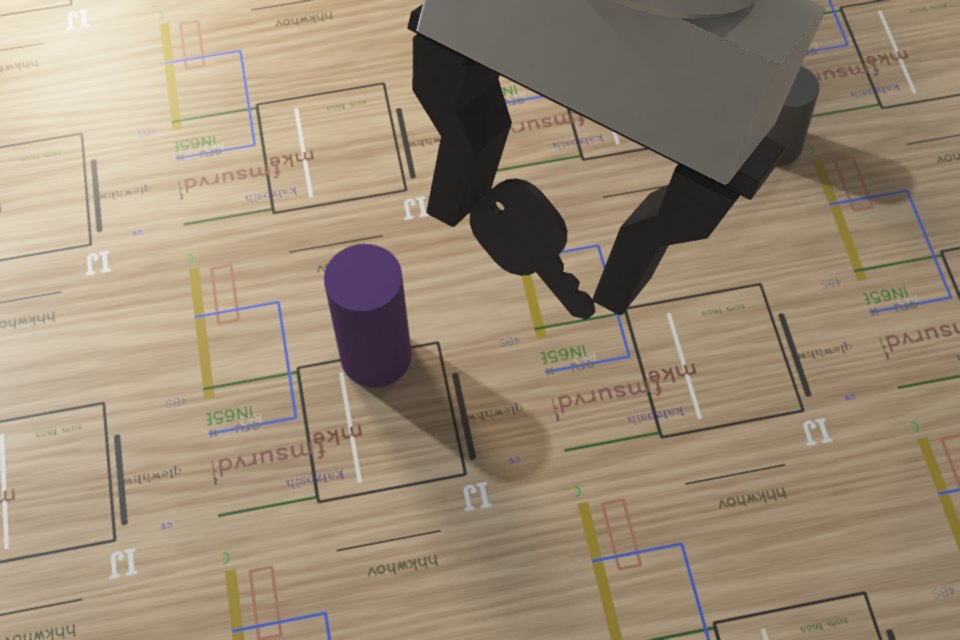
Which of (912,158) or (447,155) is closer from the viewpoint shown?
(447,155)

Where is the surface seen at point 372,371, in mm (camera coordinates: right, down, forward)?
(-54, 26, 749)

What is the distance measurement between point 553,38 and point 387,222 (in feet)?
1.504

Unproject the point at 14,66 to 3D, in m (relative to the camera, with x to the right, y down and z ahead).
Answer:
(-0.271, -0.147, 0.872)

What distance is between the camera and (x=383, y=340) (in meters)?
0.725

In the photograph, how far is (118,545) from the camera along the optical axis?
72.5 centimetres

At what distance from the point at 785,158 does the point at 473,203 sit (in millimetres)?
440

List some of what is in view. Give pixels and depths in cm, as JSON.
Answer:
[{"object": "cylinder", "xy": [369, 314], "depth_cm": 70.0}]

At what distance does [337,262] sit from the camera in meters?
0.710

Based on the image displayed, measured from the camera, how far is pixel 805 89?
0.787m

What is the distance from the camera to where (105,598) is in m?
0.712

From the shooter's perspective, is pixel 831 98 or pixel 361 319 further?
pixel 831 98

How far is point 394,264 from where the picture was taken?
2.325ft

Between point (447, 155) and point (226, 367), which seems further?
point (226, 367)

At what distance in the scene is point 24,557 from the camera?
72.3 cm

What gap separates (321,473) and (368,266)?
0.110 m

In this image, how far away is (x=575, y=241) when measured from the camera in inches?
31.73

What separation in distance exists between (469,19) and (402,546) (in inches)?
15.72
